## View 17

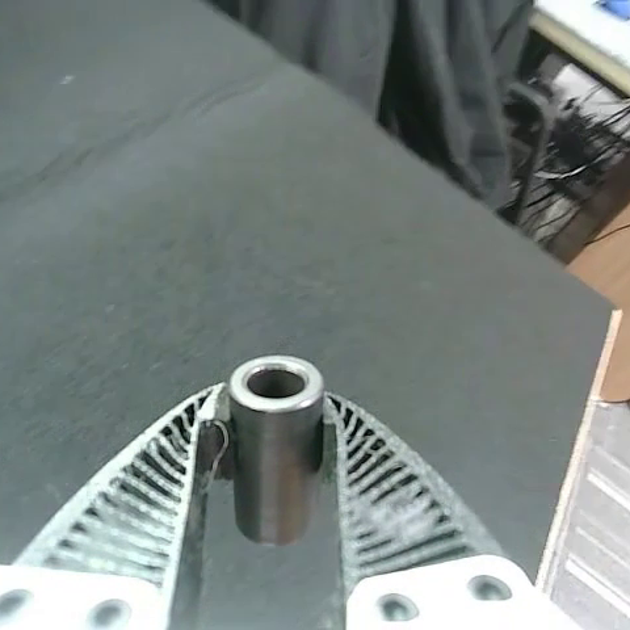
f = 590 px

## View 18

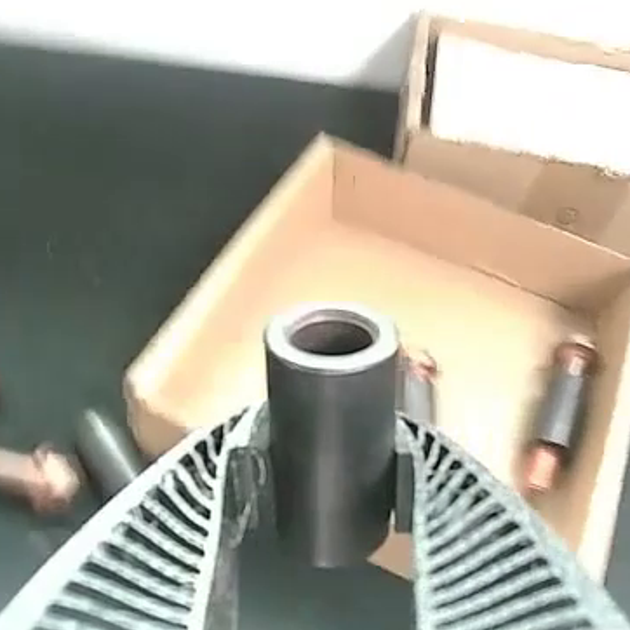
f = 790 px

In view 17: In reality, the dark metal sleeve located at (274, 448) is 2 cm wide.
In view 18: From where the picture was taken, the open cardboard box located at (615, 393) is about 29 cm away.
